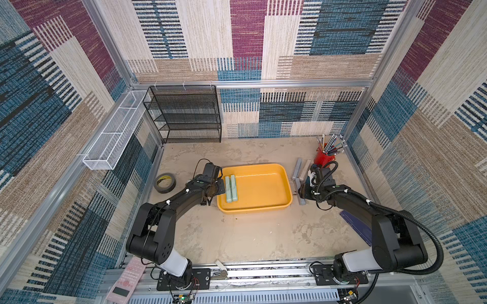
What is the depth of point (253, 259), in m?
0.798
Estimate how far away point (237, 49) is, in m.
0.842
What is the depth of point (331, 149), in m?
1.041
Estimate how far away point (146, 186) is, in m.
1.080
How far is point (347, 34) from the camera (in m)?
0.805
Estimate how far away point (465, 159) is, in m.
0.579
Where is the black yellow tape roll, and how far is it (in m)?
(164, 183), 1.031 m
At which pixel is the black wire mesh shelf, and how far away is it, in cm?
(179, 113), 111.0 cm
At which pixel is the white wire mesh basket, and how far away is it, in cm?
(106, 151), 72.1 cm
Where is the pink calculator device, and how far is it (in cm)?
(125, 284), 73.0 cm
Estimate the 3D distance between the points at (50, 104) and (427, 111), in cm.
122.8
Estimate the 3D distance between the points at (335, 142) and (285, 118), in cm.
31.7
